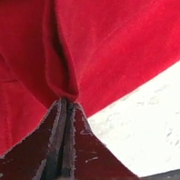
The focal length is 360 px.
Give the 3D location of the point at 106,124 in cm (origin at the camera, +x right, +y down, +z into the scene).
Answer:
(1.5, 3.0, 31.7)

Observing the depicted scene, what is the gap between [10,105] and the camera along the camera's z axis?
245 mm

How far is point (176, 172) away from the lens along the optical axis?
399 millimetres

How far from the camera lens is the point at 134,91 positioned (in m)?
0.312

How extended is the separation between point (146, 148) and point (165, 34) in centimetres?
12.4

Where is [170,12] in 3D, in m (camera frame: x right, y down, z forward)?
(0.064, -0.062, 0.280)

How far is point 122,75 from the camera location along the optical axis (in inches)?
11.38

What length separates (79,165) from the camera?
0.272ft

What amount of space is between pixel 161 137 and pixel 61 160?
0.282 m

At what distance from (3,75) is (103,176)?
171 millimetres

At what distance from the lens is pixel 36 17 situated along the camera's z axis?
19.6cm

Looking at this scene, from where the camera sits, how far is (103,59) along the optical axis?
26.9cm

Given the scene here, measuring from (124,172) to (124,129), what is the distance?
0.246 meters

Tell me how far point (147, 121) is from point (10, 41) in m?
0.183

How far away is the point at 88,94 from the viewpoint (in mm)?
284

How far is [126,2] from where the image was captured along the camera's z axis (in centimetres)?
22.0

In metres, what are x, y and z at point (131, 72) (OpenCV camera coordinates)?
(0.034, -0.015, 0.292)
